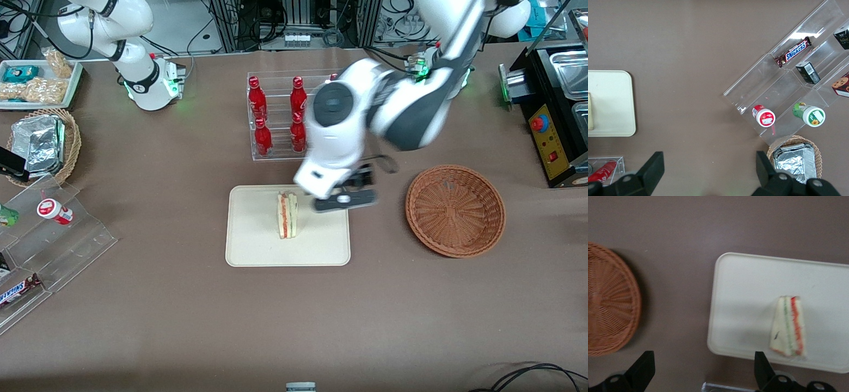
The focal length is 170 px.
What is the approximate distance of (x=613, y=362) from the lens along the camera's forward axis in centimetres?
49.8

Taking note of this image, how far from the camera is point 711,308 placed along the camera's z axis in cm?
44.0

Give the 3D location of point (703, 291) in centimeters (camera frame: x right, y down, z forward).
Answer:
(-3.8, -0.7, 43.9)

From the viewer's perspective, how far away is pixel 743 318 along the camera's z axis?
434mm

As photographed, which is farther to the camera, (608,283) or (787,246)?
(608,283)

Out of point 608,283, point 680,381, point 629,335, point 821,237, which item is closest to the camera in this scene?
point 821,237

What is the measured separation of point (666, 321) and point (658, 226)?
9.68 inches

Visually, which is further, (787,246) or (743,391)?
(743,391)

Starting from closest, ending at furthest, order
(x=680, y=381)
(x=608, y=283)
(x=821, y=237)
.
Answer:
(x=821, y=237), (x=608, y=283), (x=680, y=381)

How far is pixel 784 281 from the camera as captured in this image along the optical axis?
1.349 ft

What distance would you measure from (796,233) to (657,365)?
0.50 m

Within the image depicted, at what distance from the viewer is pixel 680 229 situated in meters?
0.42

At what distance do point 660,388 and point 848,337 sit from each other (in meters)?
0.53

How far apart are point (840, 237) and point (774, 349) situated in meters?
0.30

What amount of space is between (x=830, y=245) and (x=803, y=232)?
0.223 ft

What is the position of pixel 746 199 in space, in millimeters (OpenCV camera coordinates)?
(65, -219, 397)

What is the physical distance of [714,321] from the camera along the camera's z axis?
443 millimetres

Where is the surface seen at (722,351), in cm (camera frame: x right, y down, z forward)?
(1.2, 15.4, 45.2)

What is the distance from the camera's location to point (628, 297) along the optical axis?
0.45m

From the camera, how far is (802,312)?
417 millimetres

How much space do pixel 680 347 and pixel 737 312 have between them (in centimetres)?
19.1

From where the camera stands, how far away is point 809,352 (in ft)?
1.40

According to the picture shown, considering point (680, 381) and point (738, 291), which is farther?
point (680, 381)
